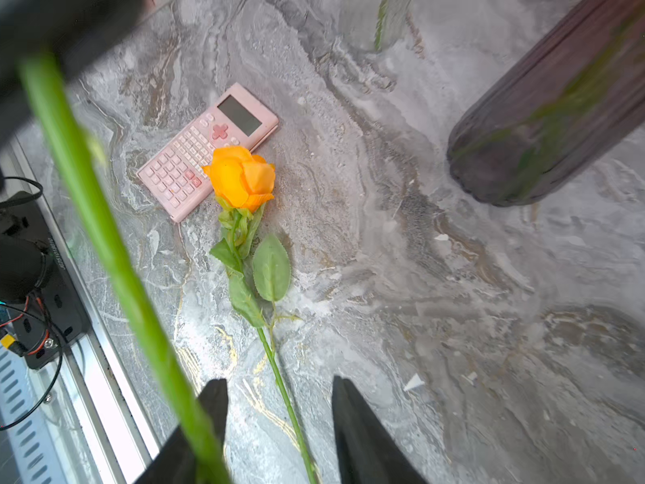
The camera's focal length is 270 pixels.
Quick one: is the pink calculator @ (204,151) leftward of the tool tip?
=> Yes.
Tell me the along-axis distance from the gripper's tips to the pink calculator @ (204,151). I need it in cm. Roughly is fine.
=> 26 centimetres.
